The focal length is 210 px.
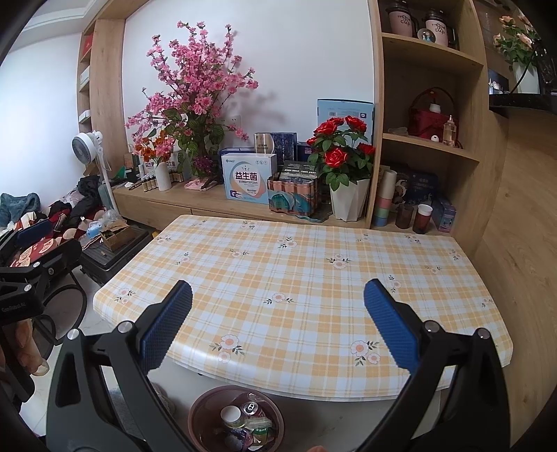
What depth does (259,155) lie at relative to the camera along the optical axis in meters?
0.95

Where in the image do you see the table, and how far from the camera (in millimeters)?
(313, 264), 607 millimeters

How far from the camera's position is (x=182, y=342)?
14.82 inches

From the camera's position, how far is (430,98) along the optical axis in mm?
674

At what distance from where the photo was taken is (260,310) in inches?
18.44

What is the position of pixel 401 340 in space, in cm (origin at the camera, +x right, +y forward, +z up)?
(5.1, 6.9, -4.9)

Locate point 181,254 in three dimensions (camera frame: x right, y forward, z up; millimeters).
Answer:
(-323, 656, -105)

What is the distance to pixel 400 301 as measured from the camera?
459 mm

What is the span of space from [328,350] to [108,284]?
0.66 m

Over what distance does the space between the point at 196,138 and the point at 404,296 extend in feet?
4.24

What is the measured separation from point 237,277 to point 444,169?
3.514ft

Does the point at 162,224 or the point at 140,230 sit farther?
the point at 162,224

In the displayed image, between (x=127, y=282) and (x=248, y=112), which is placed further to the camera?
(x=248, y=112)

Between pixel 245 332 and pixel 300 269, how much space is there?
0.803ft

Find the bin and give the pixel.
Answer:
[200, 417]

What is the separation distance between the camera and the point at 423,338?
61 mm

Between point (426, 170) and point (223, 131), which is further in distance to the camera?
point (223, 131)

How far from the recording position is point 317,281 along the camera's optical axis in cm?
54.6

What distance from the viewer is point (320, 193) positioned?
3.218 feet
